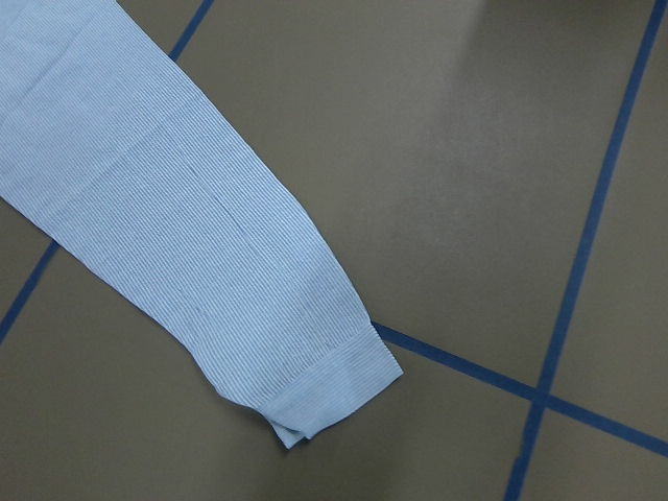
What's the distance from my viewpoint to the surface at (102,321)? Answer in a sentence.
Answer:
The distance from the camera to the surface at (102,321) comes out to 0.381 m.
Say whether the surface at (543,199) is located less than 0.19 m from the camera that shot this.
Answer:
No.
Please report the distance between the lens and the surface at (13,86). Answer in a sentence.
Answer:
From where the picture was taken, the surface at (13,86) is about 0.447 m away.
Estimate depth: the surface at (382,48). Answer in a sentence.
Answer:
From where the picture was taken, the surface at (382,48) is about 0.449 m away.
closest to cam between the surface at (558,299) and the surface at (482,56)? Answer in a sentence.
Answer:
Of the surface at (482,56) and the surface at (558,299), the one nearer the lens is the surface at (558,299).
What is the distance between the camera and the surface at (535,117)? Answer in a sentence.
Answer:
Measured from the camera, the surface at (535,117) is 0.423 m away.
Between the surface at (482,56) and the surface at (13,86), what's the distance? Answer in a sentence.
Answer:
The segment joining the surface at (482,56) and the surface at (13,86) has a length of 0.436 m.
